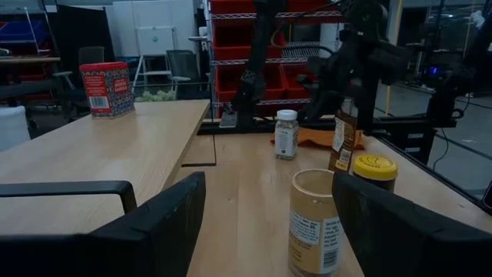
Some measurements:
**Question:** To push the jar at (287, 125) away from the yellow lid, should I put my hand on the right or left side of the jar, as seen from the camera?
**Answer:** right

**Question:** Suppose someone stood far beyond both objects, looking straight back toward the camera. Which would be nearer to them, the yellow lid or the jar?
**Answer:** the jar

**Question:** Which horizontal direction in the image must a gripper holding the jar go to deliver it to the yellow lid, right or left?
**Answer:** right

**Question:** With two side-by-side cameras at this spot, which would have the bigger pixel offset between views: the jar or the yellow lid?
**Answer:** the yellow lid

